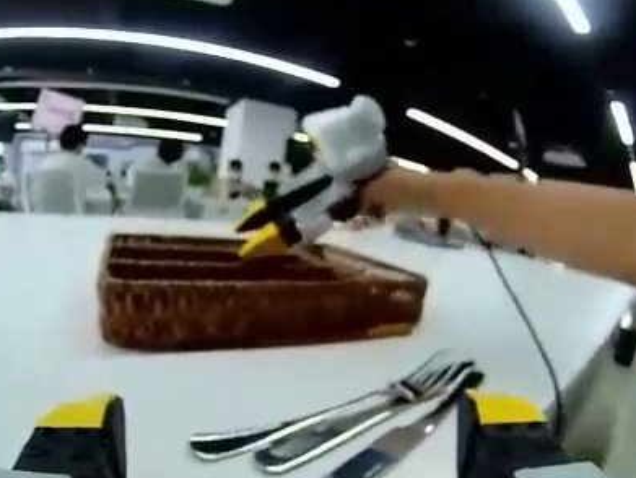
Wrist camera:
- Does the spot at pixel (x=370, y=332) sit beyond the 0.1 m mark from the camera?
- yep
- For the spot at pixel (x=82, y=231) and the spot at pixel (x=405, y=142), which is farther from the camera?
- the spot at pixel (x=405, y=142)
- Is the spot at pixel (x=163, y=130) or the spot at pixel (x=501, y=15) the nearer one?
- the spot at pixel (x=501, y=15)
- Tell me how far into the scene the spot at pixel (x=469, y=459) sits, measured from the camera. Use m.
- about 0.08 m
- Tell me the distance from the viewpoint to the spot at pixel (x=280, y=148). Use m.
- about 4.48 m
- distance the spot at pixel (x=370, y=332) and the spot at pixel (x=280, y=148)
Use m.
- about 4.39 m
